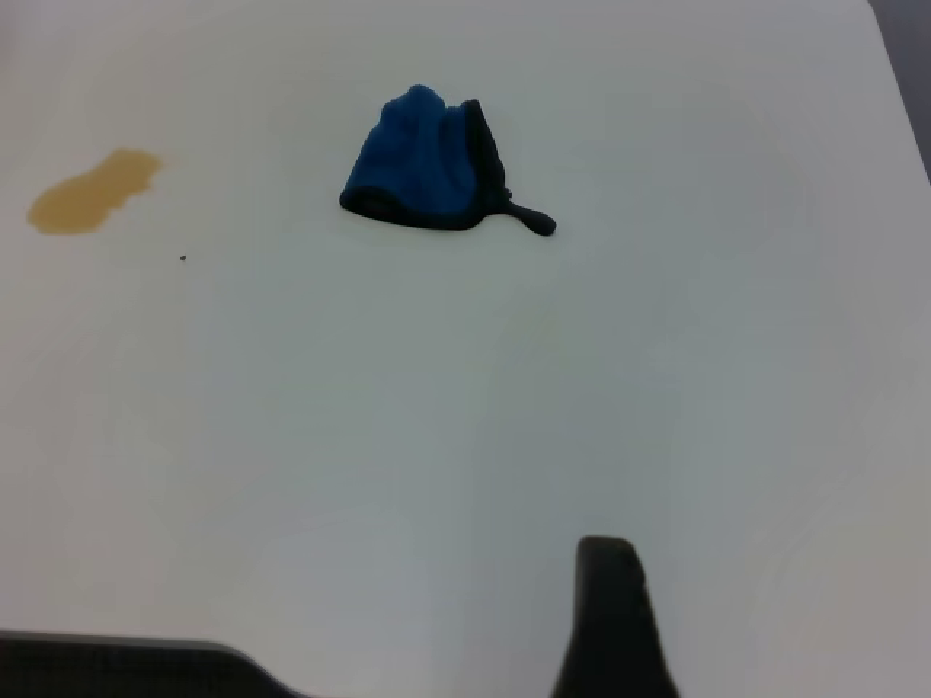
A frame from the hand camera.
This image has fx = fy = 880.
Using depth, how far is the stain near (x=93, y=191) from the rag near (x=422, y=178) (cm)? approximately 23 centimetres
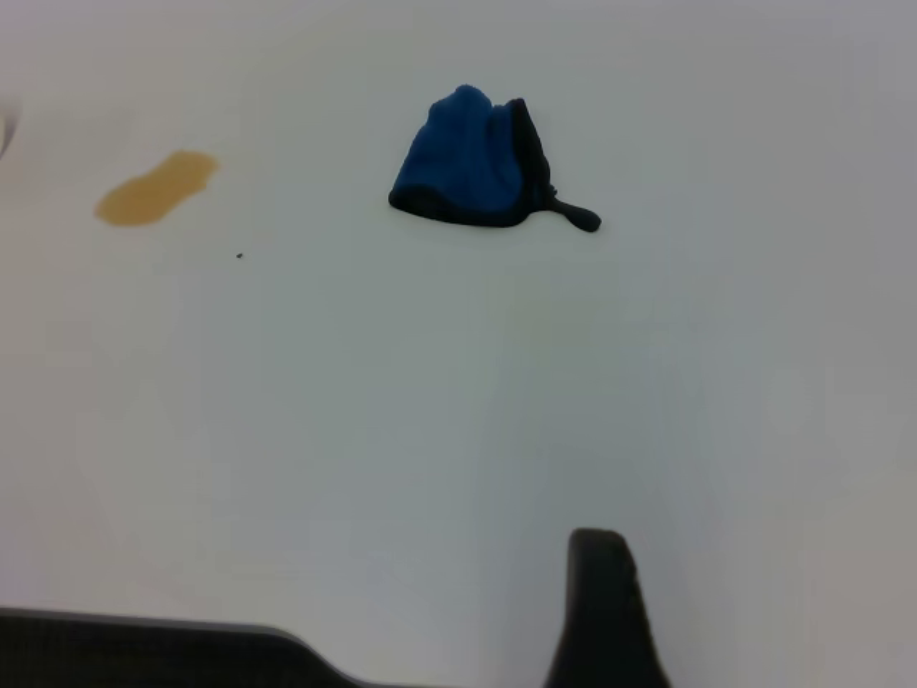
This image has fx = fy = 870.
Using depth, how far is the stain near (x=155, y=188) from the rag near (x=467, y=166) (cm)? approximately 23 centimetres
